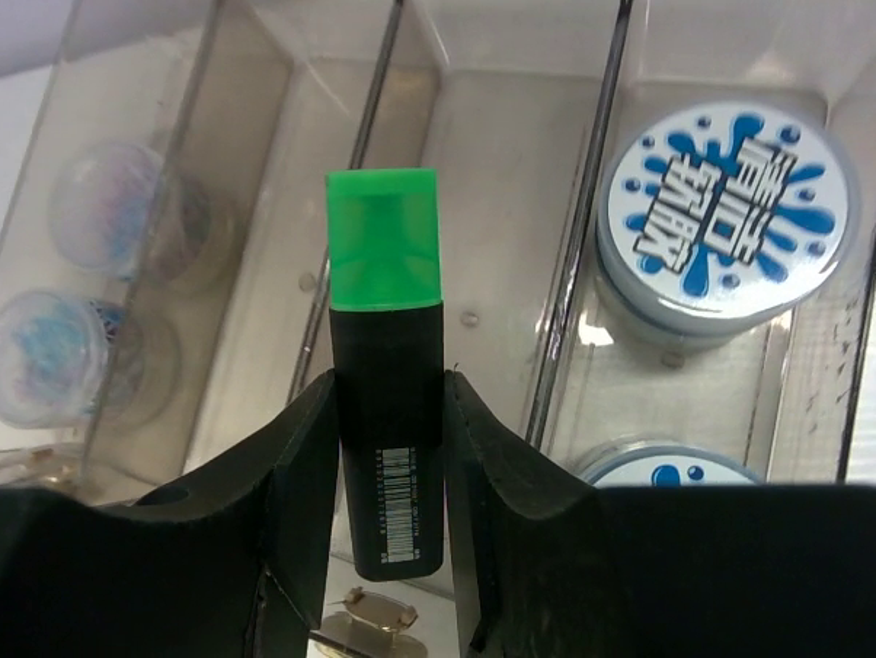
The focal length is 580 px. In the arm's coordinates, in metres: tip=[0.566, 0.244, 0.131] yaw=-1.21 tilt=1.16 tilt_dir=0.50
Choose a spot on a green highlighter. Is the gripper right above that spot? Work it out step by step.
Green highlighter: at (386, 304)
Going straight down, the gripper lands at: (393, 387)
Error right in the picture ≈ 0.007 m
Error up in the picture ≈ 0.015 m
Picture right, in the arm's axes = (cos(yaw), sin(yaw)) = (cos(-1.21), sin(-1.21)) = (0.353, -0.936)
Picture up, in the arm's axes = (-sin(yaw), cos(yaw)) = (0.936, 0.353)
Move = error right * picture right + error up * picture up = 0.007 * (0.353, -0.936) + 0.015 * (0.936, 0.353) = (0.017, -0.001) m
New position = tip + move = (0.566, 0.244) + (0.017, -0.001) = (0.583, 0.243) m
Length of the move = sqrt(0.017^2 + (-0.001)^2) = 0.017 m
Lined up (within 0.02 m)? 0.017 < 0.02, so yes
